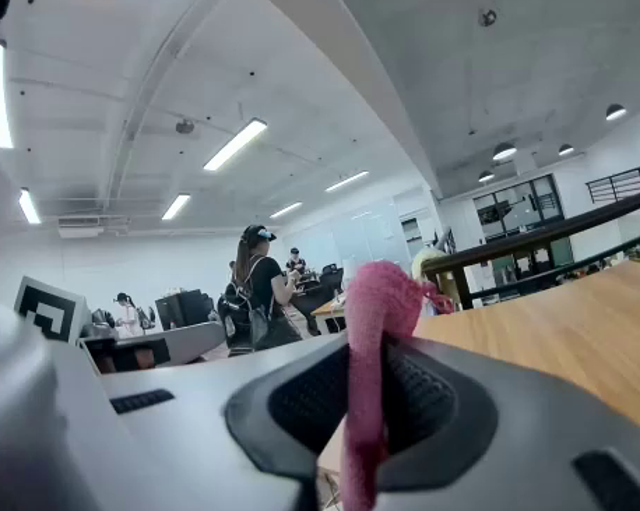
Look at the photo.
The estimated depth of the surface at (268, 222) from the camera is 6.989 m.
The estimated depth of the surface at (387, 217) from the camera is 5.401 m.
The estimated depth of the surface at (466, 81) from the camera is 2.124 m.
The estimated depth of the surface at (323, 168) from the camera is 5.178 m.
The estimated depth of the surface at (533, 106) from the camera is 2.322 m.
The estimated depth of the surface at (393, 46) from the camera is 1.724 m.
